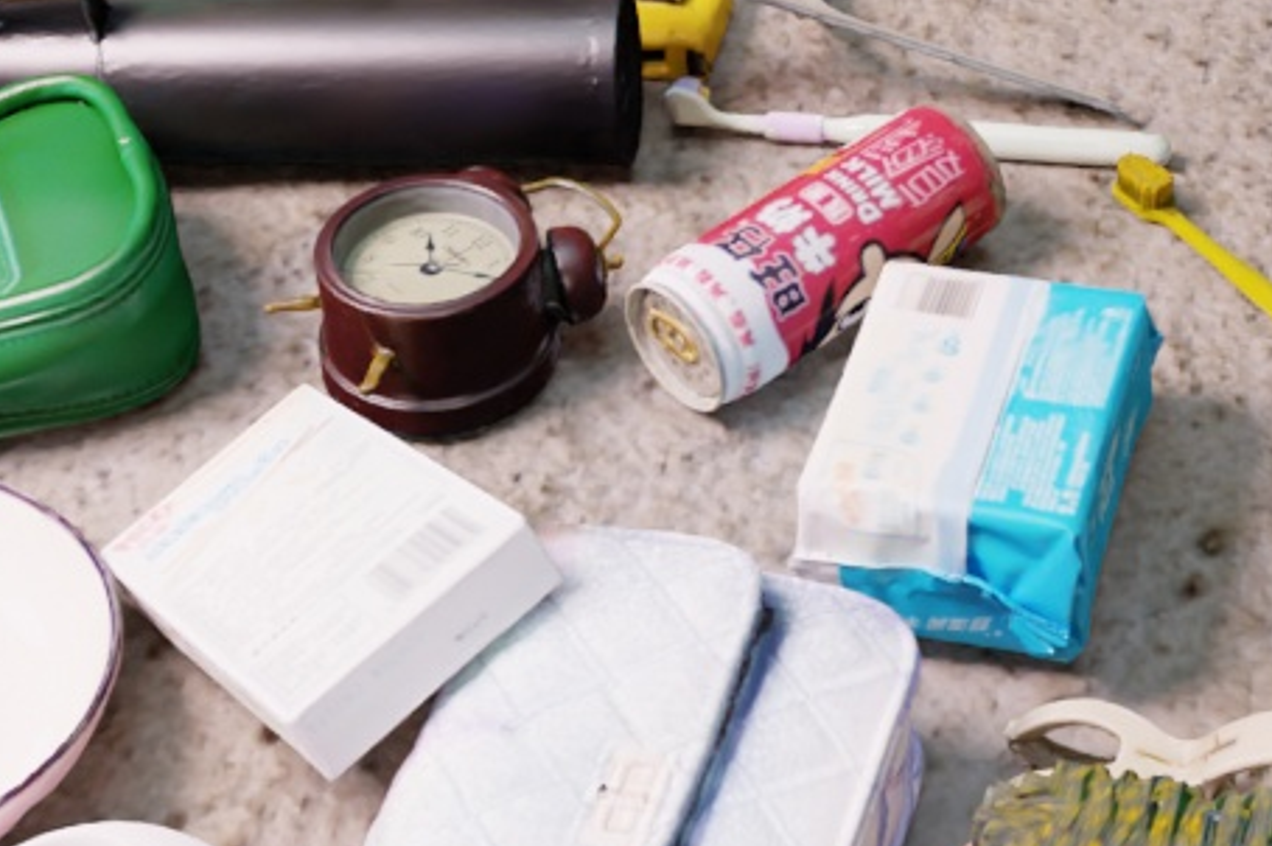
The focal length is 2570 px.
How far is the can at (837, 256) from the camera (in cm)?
87.8
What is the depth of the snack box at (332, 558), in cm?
75.2
